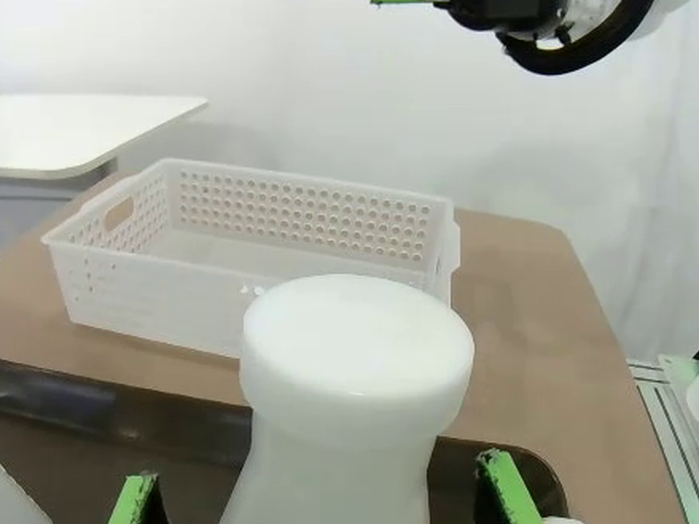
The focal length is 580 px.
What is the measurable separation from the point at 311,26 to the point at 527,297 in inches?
38.64

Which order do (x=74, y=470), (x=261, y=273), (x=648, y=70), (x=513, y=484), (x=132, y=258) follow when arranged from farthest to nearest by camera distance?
(x=648, y=70) → (x=261, y=273) → (x=132, y=258) → (x=74, y=470) → (x=513, y=484)

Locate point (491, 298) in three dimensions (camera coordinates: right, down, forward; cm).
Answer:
(13.4, 3.3, 53.6)

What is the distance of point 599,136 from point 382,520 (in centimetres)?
143.7

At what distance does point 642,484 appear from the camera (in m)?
0.33

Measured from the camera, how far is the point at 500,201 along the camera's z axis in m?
1.45

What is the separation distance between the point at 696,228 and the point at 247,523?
1.65m

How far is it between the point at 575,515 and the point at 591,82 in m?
1.25

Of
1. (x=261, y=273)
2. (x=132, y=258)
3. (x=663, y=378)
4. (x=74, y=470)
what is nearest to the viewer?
(x=74, y=470)

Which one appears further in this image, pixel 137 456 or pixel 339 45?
pixel 339 45

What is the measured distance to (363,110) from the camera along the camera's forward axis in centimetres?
137.5

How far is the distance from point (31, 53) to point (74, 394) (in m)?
1.48

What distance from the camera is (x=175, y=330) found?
39.2 cm

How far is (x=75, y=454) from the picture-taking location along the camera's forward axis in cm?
28.9

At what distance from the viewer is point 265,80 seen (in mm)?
1358

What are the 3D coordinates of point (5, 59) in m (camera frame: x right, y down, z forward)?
(-0.986, -0.621, 1.416)

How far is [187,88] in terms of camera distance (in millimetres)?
1382

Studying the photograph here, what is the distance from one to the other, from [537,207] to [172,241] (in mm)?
1130

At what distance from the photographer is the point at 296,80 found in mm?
1355

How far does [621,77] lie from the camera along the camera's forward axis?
128.4 cm

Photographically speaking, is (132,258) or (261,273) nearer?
(132,258)

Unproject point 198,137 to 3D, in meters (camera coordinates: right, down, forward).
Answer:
(-0.384, -0.326, 1.435)

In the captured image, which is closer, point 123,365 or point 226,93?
point 123,365
